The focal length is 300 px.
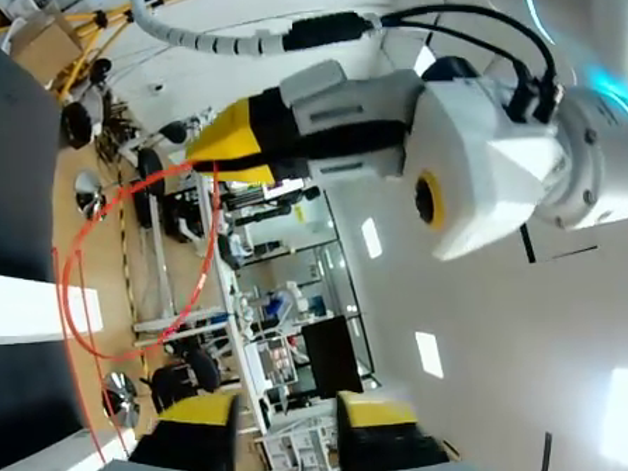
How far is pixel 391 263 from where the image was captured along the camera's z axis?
4.271m

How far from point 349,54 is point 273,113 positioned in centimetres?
316.2

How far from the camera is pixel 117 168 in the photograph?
1994mm

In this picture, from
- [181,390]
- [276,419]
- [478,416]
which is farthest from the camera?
[276,419]

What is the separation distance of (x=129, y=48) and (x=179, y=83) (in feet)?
2.233

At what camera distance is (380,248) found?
458.0 centimetres

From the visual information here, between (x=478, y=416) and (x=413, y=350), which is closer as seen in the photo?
(x=478, y=416)

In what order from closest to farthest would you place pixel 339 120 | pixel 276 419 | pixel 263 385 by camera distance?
pixel 339 120 → pixel 263 385 → pixel 276 419

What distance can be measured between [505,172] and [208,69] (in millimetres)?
2887

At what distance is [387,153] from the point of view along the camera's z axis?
0.161m

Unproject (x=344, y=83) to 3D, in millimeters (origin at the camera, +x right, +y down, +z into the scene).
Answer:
(15, -69, 122)

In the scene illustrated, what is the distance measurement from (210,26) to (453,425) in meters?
4.830

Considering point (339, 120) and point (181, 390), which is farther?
point (181, 390)

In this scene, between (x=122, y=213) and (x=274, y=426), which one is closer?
(x=122, y=213)

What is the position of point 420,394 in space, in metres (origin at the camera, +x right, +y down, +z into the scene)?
(1.667, 2.328, 3.799)

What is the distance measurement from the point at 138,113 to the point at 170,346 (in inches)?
89.77

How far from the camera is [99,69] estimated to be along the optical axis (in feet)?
4.112

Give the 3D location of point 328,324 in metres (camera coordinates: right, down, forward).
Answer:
(0.111, 0.661, 2.159)

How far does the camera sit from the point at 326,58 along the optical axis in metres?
2.673

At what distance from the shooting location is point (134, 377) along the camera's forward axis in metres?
1.482

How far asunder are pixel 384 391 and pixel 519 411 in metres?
3.237

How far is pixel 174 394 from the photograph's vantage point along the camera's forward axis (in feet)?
4.403

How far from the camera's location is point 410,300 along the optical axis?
3772 millimetres
